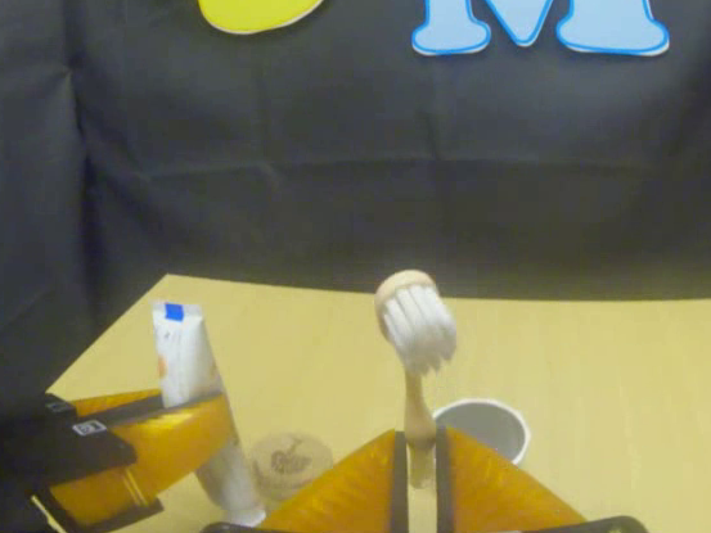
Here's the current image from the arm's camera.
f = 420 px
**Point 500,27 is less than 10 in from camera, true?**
No.

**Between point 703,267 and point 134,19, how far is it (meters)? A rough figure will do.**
Around 1.26 m.

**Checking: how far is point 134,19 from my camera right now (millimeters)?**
Around 644 mm.

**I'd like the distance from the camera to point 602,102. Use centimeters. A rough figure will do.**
Around 46 cm.

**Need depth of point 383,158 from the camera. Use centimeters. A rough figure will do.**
Around 64 cm.

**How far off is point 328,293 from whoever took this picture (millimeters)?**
Around 624 mm.

